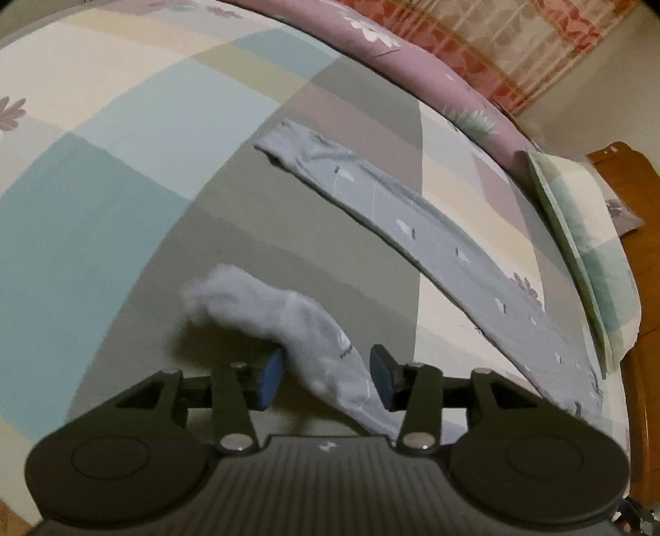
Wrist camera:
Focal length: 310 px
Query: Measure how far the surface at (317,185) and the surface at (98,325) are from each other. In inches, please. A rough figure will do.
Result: 9 in
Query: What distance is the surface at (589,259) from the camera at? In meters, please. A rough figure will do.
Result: 0.64 m
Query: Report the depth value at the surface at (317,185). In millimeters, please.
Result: 312 mm
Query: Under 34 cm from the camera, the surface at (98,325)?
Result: yes
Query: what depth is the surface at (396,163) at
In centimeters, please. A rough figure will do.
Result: 44 cm
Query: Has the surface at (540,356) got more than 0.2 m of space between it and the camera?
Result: yes
